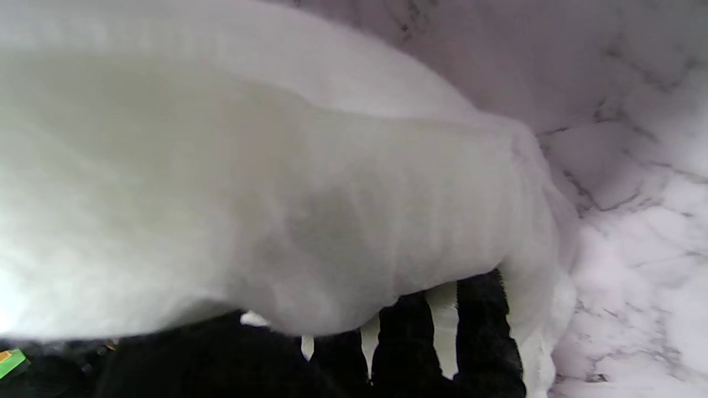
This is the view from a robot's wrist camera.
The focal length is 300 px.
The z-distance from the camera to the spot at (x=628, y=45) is 3.8 inches.
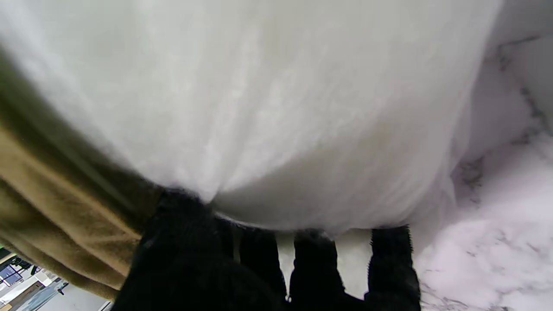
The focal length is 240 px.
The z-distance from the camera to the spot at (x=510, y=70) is 3.6 inches.
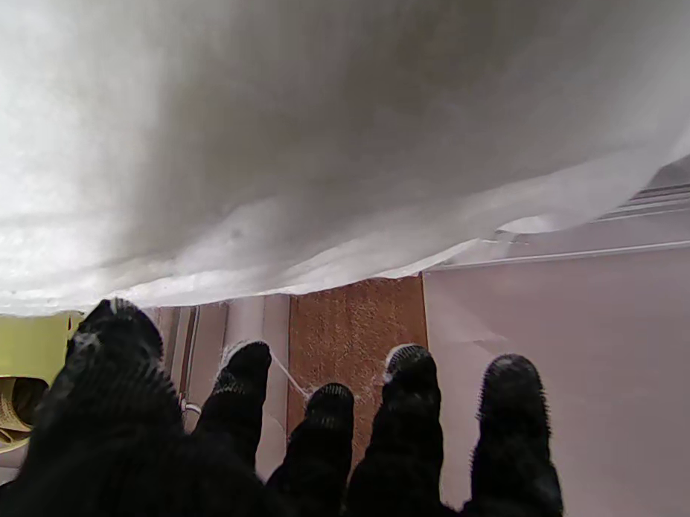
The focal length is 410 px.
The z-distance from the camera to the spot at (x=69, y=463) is 2.1 inches.
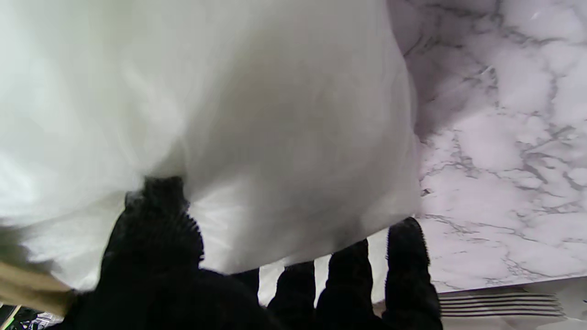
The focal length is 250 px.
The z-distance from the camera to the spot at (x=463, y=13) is 4.4 inches.
